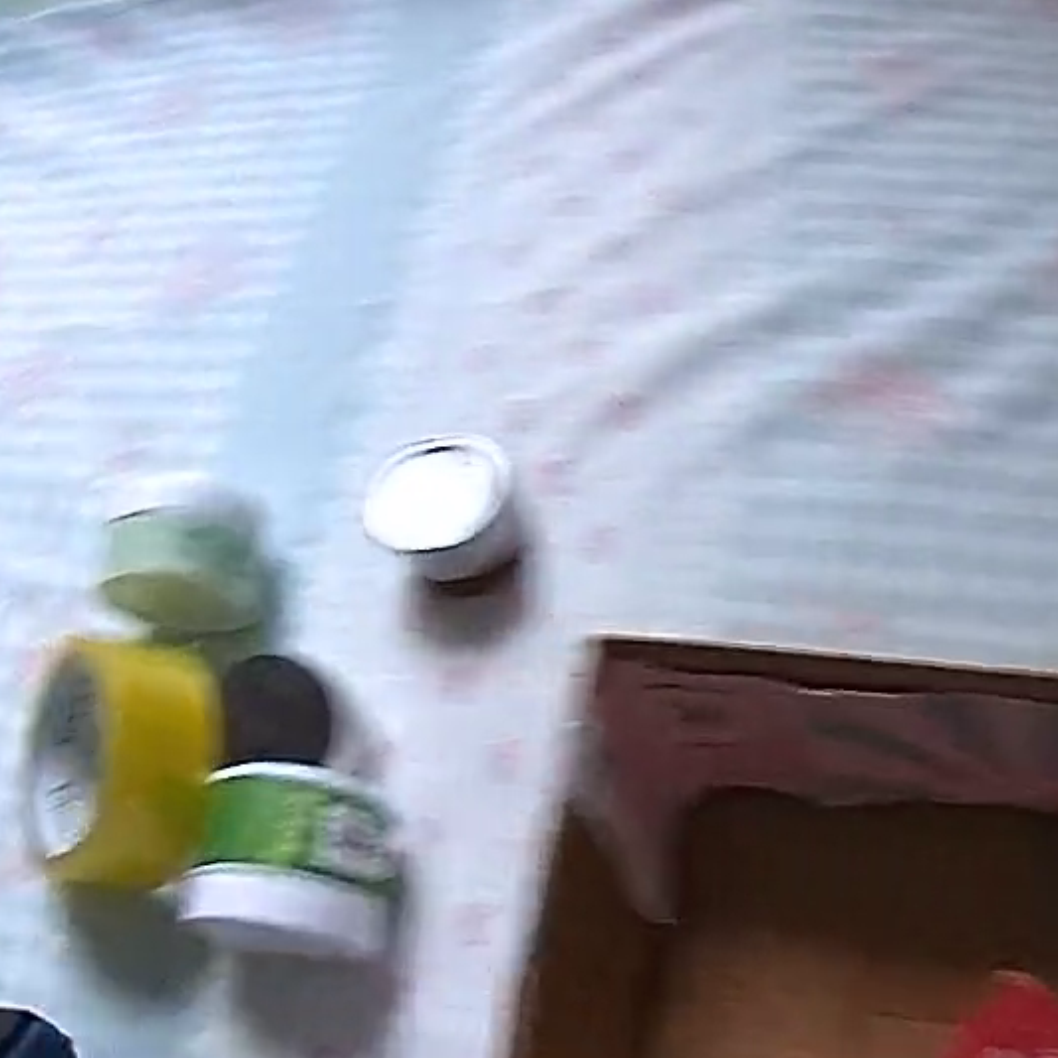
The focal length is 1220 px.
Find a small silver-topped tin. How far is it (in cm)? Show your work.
Location: (445, 507)
Opposite edges: (367, 535), (517, 498)
Apparent size = √((517 - 367)² + (535 - 498)²) = 154 px
True size ≈ 6.0 cm
Depth = focal length · true size / apparent size = 1220 · 6.0 / 154 = 47.5 cm
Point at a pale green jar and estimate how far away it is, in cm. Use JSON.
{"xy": [187, 554], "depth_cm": 45.4}
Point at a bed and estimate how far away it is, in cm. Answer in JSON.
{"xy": [886, 274], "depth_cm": 49.6}
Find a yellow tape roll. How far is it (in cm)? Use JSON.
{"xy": [118, 759], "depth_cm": 40.4}
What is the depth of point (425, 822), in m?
0.449
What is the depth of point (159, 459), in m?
0.543
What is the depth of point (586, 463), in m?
0.491
